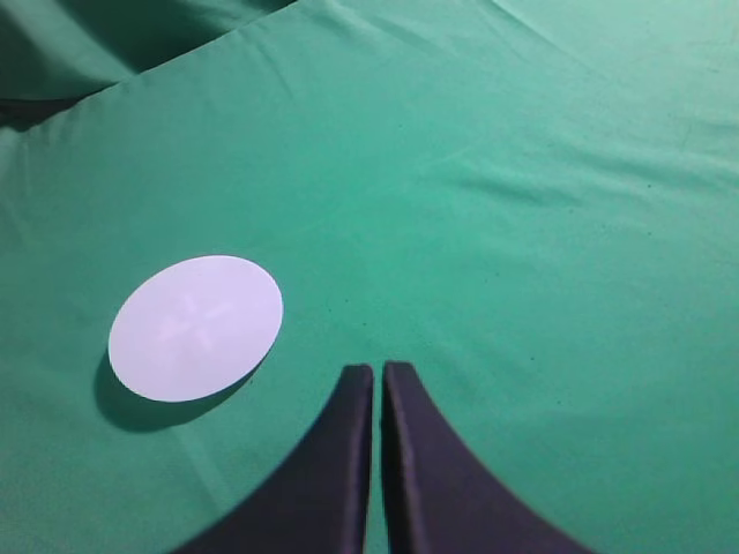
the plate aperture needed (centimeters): 11.7
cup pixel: Not in this picture.
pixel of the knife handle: Can't see any knife handle.
